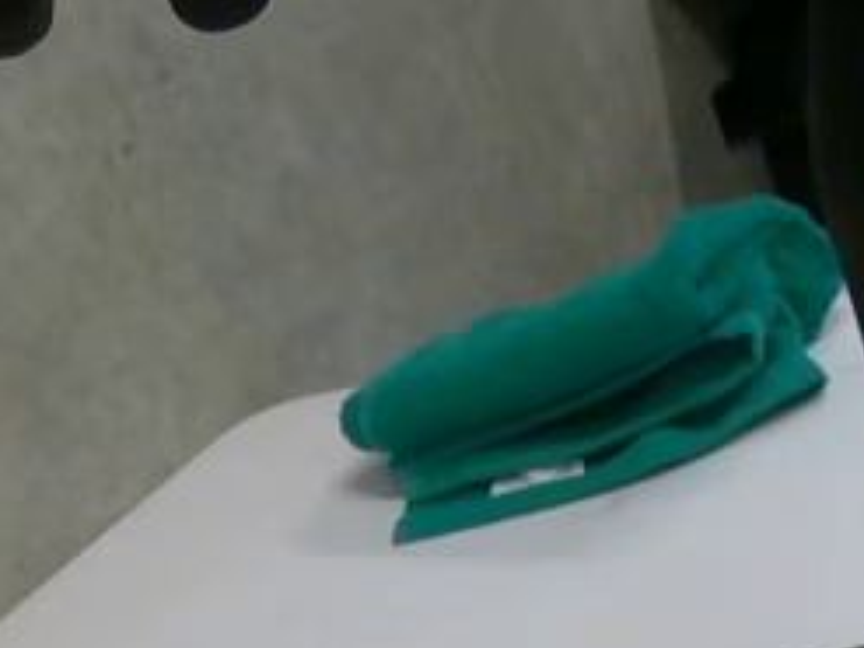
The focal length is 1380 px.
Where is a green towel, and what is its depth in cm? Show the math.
Pixel: (533, 411)
Edge pixels: (567, 299), (653, 471)
Size in pixels = √((653 − 567)² + (471 − 299)²) = 192 px
True size ≈ 8.7 cm
Distance = focal length × true size / size in pixels = 1380 × 8.7 / 192 = 62.5 cm
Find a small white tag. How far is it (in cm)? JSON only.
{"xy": [571, 467], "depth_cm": 63.6}
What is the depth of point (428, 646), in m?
0.556
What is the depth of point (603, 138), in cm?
153.0
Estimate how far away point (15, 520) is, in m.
0.850
